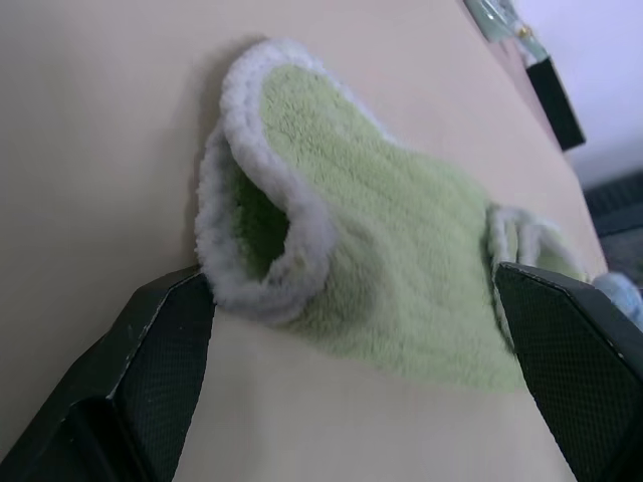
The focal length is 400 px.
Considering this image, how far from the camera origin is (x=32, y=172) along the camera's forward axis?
0.255 feet

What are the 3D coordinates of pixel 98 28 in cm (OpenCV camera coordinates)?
(-5.5, -5.3, 9.8)

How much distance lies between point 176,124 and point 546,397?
4.16 inches

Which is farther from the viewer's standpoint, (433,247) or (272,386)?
(433,247)

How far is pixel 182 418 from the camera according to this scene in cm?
7.2

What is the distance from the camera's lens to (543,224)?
23.8 cm

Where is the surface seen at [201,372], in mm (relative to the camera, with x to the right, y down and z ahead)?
(-26, 28, 87)

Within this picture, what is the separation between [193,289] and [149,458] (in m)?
0.03

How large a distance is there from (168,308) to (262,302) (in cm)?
2.5

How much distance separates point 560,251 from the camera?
0.23 m

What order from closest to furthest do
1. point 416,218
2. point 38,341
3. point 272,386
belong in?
point 38,341, point 272,386, point 416,218

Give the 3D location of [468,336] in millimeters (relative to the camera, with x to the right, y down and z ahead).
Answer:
(64, 41, 173)

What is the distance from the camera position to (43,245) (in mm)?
75

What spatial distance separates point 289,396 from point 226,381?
0.071ft

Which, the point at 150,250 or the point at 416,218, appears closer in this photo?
the point at 150,250

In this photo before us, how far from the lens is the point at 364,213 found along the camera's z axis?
13.6 centimetres

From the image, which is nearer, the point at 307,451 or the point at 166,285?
the point at 166,285

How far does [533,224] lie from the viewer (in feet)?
0.77

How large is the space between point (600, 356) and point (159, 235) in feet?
0.29

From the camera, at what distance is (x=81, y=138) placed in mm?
86

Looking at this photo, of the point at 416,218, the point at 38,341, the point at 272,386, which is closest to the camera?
the point at 38,341

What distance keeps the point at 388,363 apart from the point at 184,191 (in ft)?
0.28

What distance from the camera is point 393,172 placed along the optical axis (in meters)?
0.16
